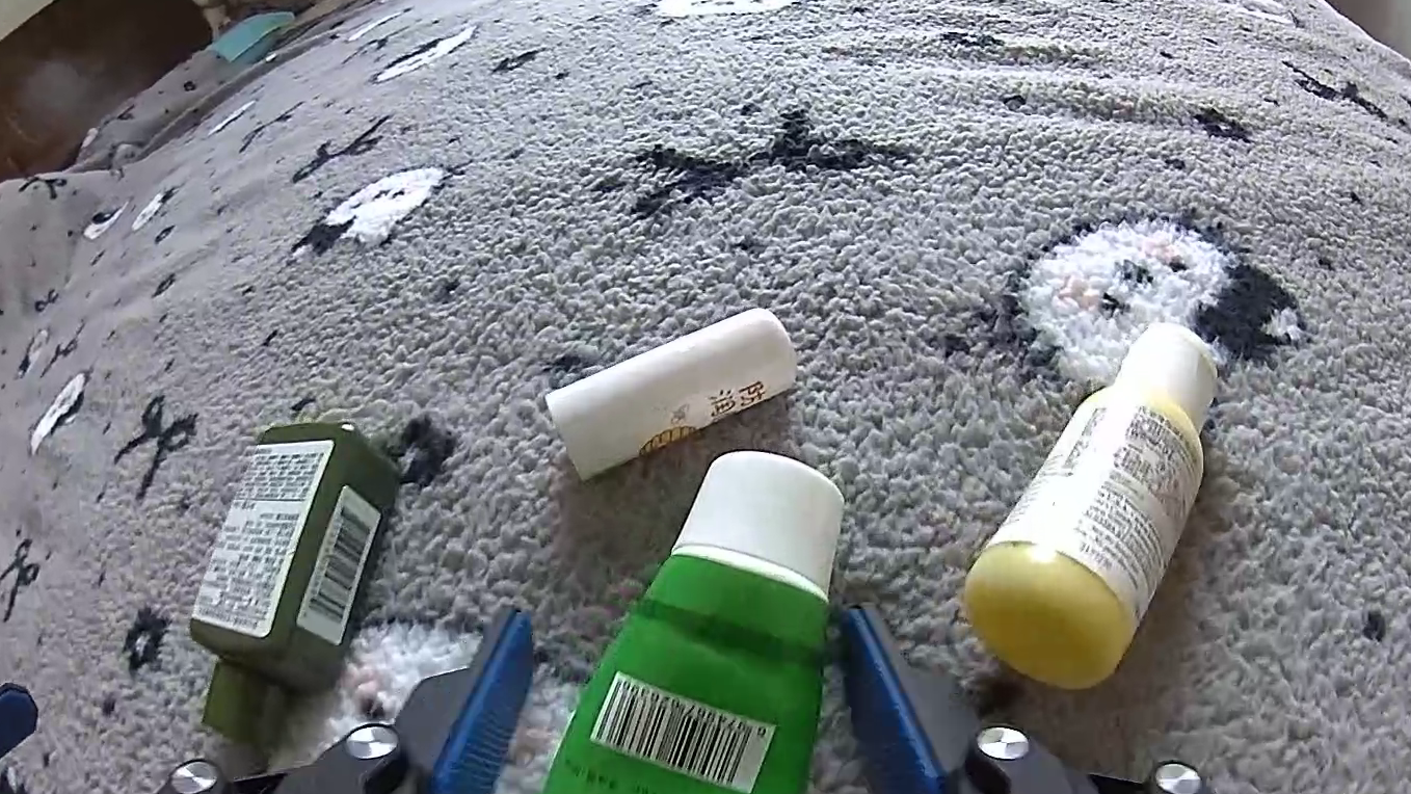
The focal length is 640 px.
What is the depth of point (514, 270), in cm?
19.4
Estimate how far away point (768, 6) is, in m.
0.281
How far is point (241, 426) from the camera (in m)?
0.197
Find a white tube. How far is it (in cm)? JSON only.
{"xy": [673, 392], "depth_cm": 13.2}
